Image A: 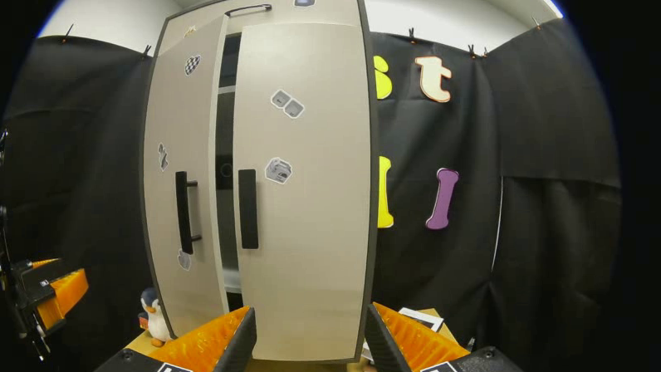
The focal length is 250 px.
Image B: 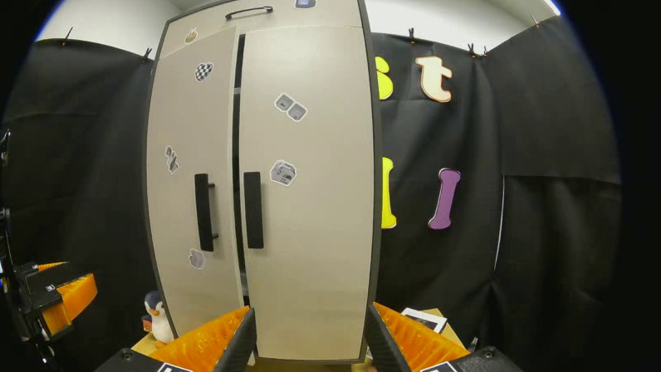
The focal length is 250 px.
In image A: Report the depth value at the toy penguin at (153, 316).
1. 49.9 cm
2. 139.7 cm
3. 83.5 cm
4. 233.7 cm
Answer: 1. 49.9 cm
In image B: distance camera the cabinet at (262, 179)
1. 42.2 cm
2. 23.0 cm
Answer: 1. 42.2 cm
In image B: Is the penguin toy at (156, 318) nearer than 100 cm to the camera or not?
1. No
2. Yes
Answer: 2. Yes
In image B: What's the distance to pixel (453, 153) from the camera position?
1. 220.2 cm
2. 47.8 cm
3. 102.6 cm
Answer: 3. 102.6 cm
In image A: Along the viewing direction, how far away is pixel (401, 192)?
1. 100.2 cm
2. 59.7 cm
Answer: 1. 100.2 cm
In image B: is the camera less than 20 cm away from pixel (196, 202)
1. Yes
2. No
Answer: 2. No
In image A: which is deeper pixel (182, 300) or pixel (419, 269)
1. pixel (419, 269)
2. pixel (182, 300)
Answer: 1. pixel (419, 269)
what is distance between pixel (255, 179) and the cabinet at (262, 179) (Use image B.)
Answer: 1.3 cm
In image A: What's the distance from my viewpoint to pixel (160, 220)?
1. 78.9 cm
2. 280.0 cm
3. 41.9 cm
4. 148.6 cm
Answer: 3. 41.9 cm
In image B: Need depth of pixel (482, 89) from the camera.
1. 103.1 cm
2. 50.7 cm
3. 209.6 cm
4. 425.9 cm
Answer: 1. 103.1 cm
